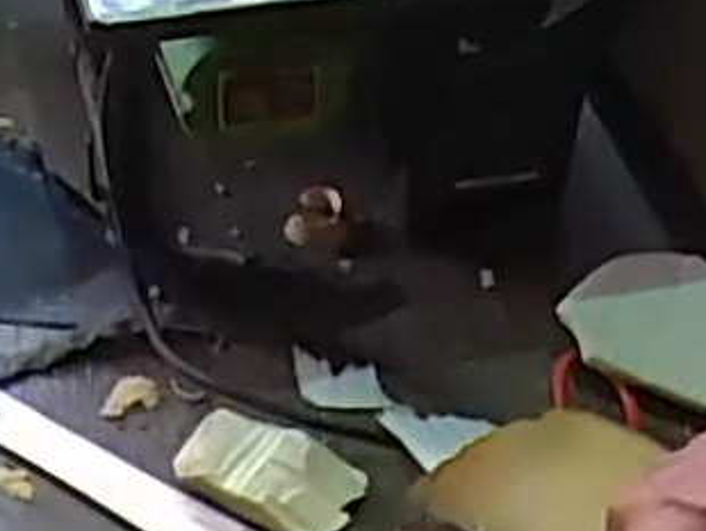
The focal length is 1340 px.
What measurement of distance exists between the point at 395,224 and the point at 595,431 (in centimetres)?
21.9

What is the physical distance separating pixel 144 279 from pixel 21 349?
8.3cm

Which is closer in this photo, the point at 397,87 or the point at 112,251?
the point at 397,87

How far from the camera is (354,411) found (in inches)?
27.73

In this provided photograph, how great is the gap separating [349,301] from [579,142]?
170mm

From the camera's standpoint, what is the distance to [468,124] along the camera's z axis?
739 mm

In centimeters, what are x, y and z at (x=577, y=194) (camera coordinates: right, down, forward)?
(12.9, -4.1, 80.1)

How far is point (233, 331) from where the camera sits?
2.394ft

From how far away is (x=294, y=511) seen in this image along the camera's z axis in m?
0.639

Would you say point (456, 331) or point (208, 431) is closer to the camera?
point (208, 431)

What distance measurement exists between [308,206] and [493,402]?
169mm

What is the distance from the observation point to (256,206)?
0.855 m

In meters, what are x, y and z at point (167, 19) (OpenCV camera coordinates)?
(-0.076, -0.101, 0.552)

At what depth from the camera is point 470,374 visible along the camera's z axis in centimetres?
75.2

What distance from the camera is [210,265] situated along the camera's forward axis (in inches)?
28.65

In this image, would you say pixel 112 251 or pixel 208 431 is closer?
pixel 208 431

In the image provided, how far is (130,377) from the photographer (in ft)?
2.330

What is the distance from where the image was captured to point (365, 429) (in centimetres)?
68.2

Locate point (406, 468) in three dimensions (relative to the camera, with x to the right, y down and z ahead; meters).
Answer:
(0.027, 0.101, 0.672)

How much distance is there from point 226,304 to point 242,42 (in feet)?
0.590

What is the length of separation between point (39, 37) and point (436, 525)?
0.462 m
